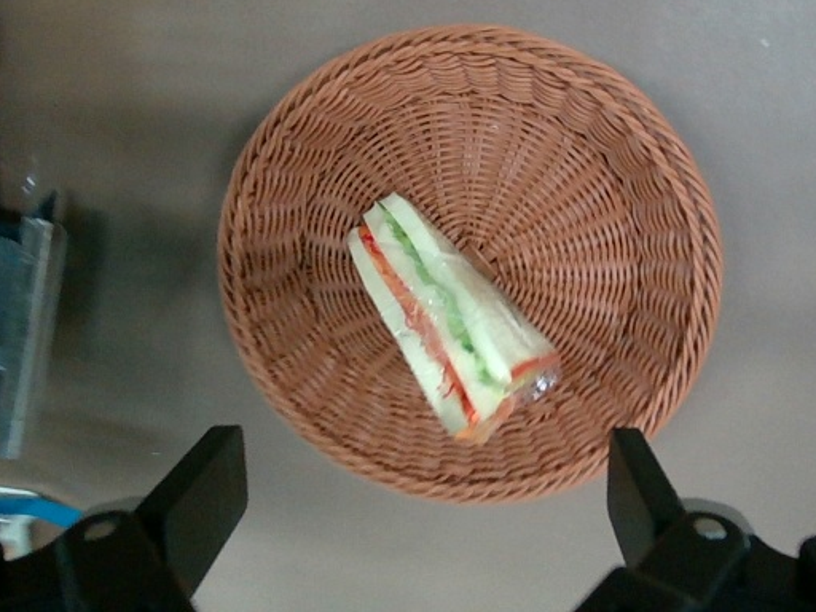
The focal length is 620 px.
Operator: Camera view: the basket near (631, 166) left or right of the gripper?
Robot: right
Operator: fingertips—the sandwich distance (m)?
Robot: 0.157 m
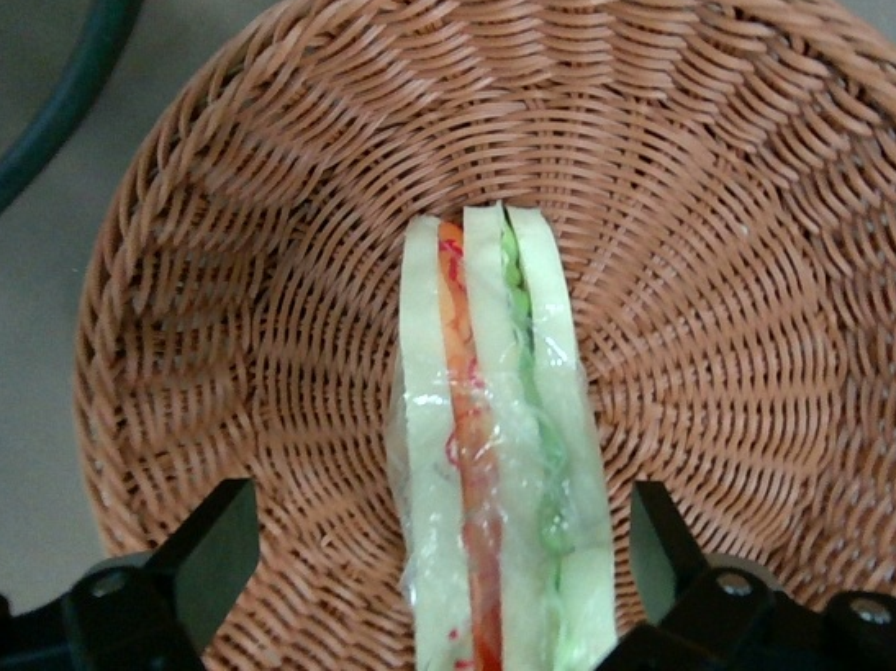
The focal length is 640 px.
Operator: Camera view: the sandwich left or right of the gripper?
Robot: right
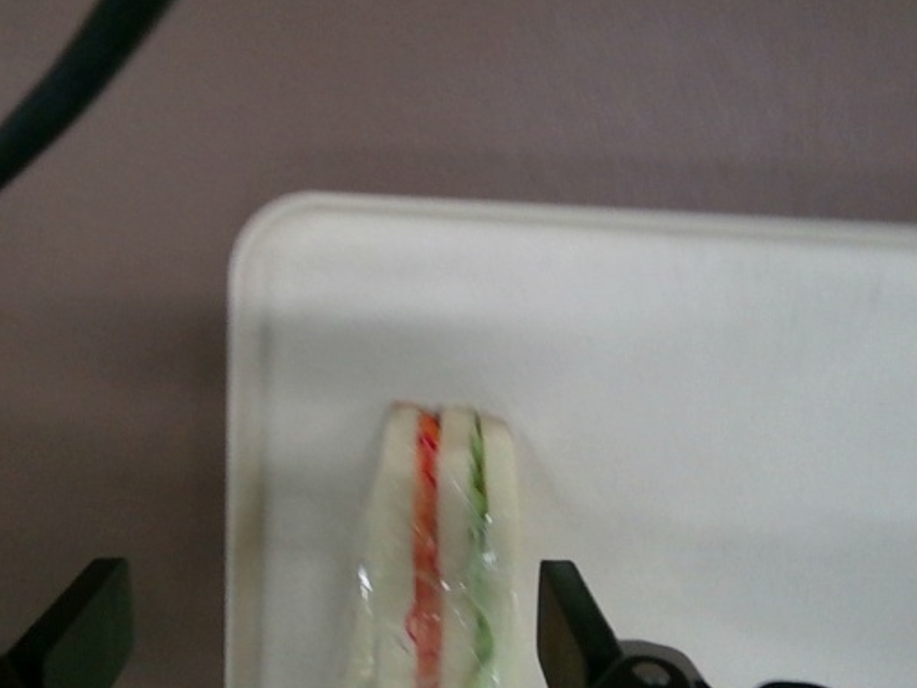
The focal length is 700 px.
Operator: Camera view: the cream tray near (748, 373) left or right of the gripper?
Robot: right
